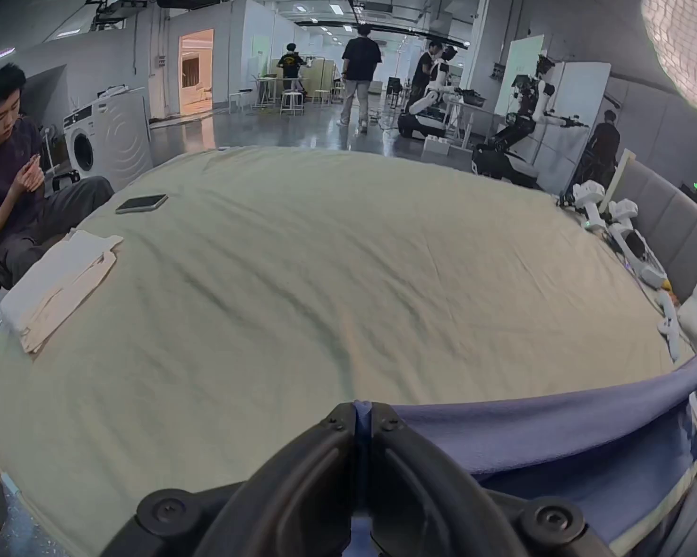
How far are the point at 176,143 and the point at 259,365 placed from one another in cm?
433.7

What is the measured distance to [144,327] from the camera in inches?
11.19

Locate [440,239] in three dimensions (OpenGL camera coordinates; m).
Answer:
(0.176, 0.077, -0.495)

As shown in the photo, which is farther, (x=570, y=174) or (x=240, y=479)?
(x=570, y=174)

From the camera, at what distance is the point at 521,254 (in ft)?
1.635

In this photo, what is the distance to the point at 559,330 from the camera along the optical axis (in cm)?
33.9

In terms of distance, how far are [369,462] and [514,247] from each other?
0.583 meters

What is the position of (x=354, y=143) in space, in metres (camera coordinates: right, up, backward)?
(0.055, 1.672, -3.048)

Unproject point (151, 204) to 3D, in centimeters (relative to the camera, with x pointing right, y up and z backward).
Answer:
(-48.9, 18.8, -53.7)

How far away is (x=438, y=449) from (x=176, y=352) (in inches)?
12.01

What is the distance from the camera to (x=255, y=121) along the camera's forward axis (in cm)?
395.4

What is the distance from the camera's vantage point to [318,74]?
4.933m

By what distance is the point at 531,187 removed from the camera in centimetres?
226.2

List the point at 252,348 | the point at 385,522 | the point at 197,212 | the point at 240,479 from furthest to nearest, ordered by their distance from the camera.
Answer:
the point at 197,212 → the point at 252,348 → the point at 240,479 → the point at 385,522

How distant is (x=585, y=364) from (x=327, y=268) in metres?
0.433

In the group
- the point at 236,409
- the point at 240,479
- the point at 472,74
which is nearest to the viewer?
the point at 240,479

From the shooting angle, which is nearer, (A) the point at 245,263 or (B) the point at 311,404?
(B) the point at 311,404

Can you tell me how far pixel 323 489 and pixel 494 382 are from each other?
0.281 meters

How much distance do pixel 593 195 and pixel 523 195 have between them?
0.989 ft

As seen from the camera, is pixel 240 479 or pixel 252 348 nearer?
pixel 240 479

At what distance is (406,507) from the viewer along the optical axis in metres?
0.059

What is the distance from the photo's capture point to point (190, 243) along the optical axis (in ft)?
1.389

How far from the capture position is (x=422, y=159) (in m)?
2.771
